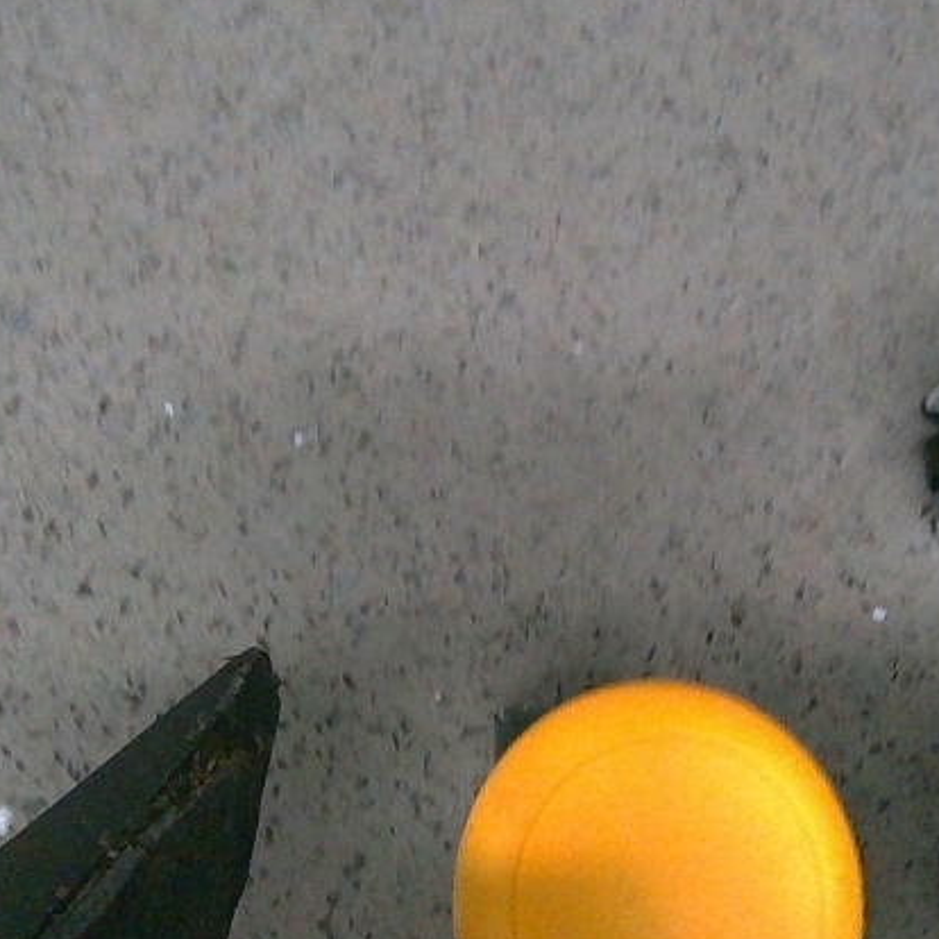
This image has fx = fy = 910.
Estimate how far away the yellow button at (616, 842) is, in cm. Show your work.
True span ≈ 3.8 cm
Opposite edges: (461, 842), (853, 842)
Apparent span = 853 - 461 = 392 px
Depth = focal length * true span / apparent span = 910 * 3.8 / 392 = 8.8 cm
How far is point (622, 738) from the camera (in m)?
0.085
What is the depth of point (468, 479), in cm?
16.8
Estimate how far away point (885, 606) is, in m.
0.169
